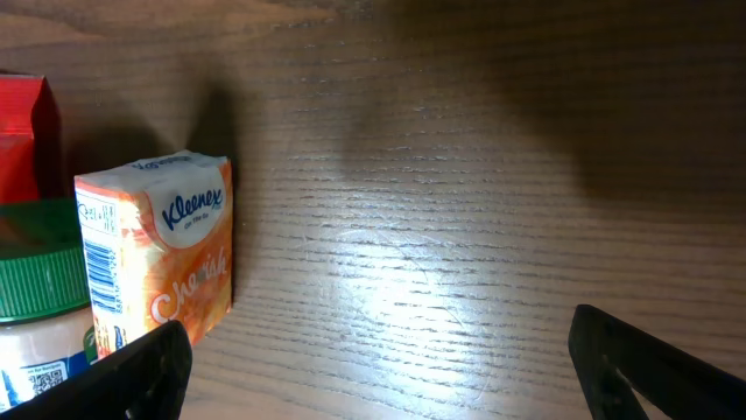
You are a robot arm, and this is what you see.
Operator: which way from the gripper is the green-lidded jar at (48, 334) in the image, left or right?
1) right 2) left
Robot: 2
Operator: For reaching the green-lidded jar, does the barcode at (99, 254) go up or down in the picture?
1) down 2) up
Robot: 1
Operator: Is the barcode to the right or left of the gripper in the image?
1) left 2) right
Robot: 1
